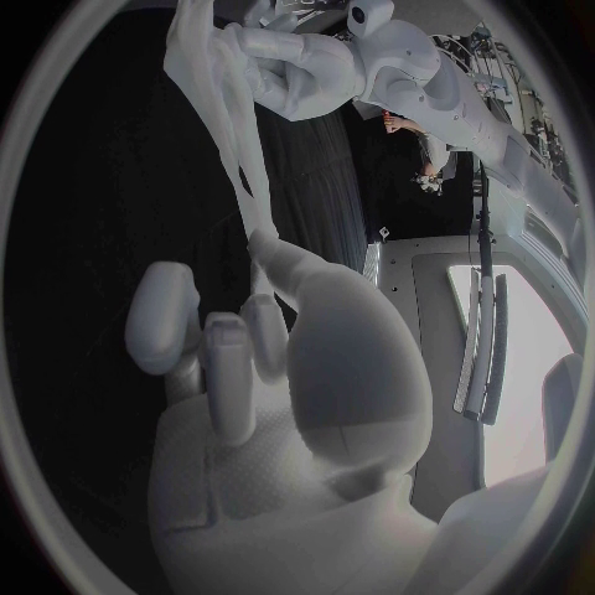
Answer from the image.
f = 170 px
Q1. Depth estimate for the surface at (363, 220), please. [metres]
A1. 2.30 metres

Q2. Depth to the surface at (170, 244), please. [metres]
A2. 0.35 metres

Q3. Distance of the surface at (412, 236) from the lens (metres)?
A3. 2.22 metres

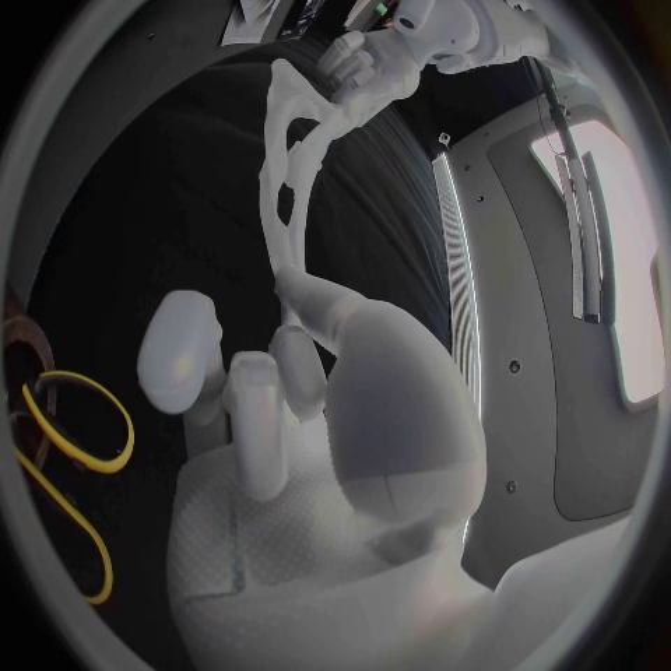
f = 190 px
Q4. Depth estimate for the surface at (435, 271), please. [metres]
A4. 1.32 metres

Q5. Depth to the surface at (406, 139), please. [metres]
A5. 1.40 metres

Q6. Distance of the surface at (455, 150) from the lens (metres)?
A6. 1.64 metres

